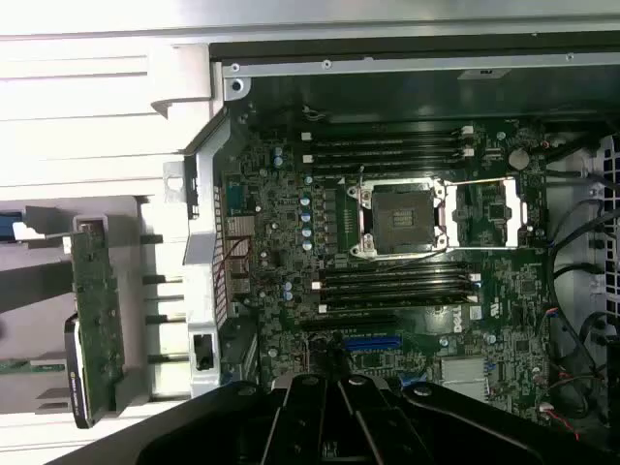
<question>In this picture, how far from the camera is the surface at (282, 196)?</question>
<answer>Around 35.5 centimetres</answer>
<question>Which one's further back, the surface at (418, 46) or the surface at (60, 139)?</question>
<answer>The surface at (60, 139)</answer>
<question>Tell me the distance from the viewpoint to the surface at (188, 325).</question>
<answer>Around 20.9 centimetres</answer>
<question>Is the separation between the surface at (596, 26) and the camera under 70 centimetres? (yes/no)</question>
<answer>Yes</answer>
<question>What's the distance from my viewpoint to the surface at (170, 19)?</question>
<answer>Around 36.5 centimetres</answer>
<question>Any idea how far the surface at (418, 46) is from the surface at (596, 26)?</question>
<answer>Around 28.0 centimetres</answer>
